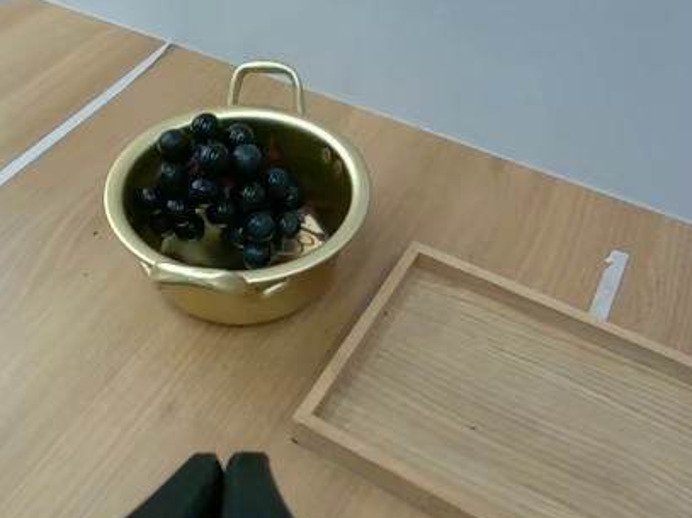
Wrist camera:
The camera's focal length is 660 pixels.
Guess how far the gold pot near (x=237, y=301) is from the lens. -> It's 386 millimetres away.
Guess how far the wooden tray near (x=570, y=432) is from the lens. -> It's 381 millimetres away.
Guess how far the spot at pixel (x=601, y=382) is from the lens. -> It's 405 millimetres away.
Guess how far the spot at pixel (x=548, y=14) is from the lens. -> It's 468 millimetres away.
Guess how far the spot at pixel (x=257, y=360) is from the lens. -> It's 410 millimetres away.
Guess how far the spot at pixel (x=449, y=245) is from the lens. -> It's 489 millimetres away.
